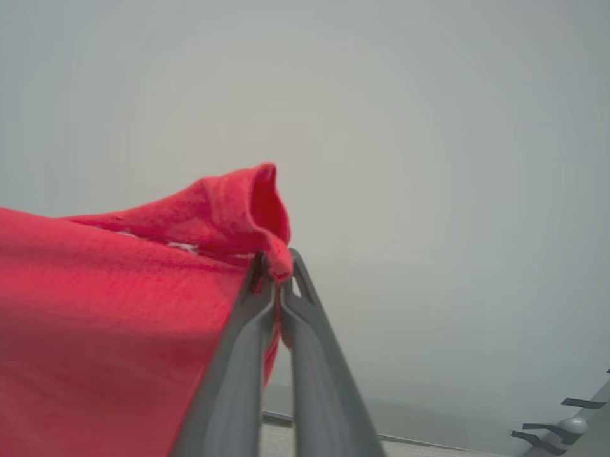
<question>depth from camera for the spot at [38, 141]
Give it in centimetres. Roughly is fine. Digits only.</question>
<answer>37</answer>
<question>Taking depth into account, what's the distance between the spot at [110, 28] and the spot at [316, 106] in centimetres? Roughly is fine. Digits only.</question>
<answer>25</answer>
<question>How far is the spot at [373, 32] to the spot at [38, 141] in centimetres? Roughly is fine. Digits only.</question>
<answer>43</answer>
